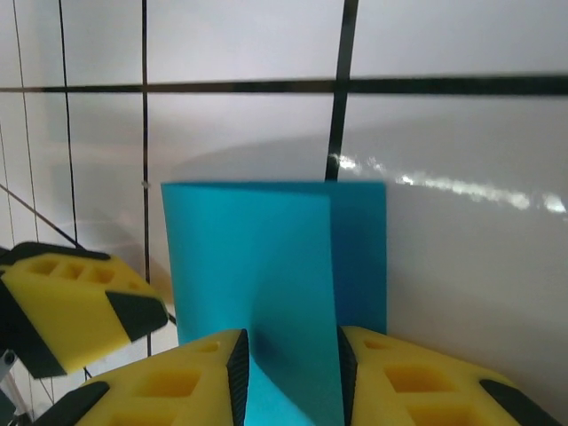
Report the depth value at the spot at (x=163, y=232). Answer in cm.
Answer: 15.4 centimeters
Report the depth value at the spot at (x=428, y=33). Answer in cm.
Answer: 7.1 centimeters
Report the depth value at the spot at (x=162, y=102). Answer in cm.
Answer: 14.1 centimeters
Report the depth value at the spot at (x=179, y=49). Answer in cm.
Answer: 12.8 centimeters
Report the depth value at the spot at (x=294, y=244). Answer in cm.
Answer: 9.5 centimeters
Report the depth value at the spot at (x=237, y=103). Answer in cm.
Answer: 11.2 centimeters
How far from the camera would you say the spot at (x=184, y=130) is in cm?
Answer: 13.3 centimeters
Measure how far the spot at (x=294, y=244) and the spot at (x=163, y=232) are from each other. Answer in cm.
Answer: 8.1 centimeters
